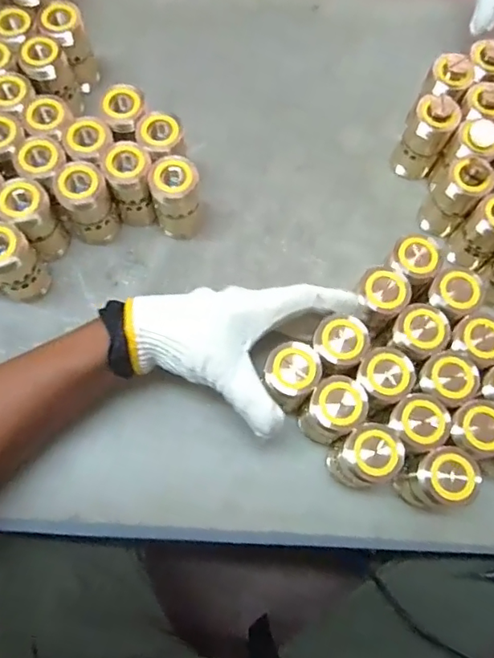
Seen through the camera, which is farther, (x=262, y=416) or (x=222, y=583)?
(x=222, y=583)

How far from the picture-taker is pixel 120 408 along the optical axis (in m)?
0.41

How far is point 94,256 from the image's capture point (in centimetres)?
48.1

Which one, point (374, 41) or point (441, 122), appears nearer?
point (441, 122)

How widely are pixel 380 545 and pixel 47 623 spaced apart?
31.8 cm

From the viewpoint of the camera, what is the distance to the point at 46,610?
486 millimetres

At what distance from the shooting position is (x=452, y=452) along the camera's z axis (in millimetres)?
367

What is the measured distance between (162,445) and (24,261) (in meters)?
0.18

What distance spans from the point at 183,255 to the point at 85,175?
0.11 metres

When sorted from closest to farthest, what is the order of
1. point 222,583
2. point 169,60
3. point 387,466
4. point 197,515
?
point 387,466 → point 197,515 → point 169,60 → point 222,583

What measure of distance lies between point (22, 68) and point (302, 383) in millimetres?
378

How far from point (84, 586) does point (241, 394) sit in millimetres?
285

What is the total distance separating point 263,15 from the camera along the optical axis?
591mm

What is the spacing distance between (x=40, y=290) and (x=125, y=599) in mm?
313

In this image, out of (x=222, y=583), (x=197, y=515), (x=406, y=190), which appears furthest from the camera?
(x=222, y=583)

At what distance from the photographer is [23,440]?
0.36 metres

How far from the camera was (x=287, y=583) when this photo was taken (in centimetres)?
111.0

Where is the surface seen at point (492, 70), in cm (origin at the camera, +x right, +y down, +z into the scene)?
(23.1, -24.4, 48.8)

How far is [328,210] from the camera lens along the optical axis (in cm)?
50.5

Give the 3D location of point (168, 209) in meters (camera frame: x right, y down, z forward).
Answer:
(-0.067, -0.103, 0.446)

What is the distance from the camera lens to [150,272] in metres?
0.47

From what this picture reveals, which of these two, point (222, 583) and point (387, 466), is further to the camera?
point (222, 583)

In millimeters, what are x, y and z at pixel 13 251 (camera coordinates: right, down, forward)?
(-180, -60, 402)
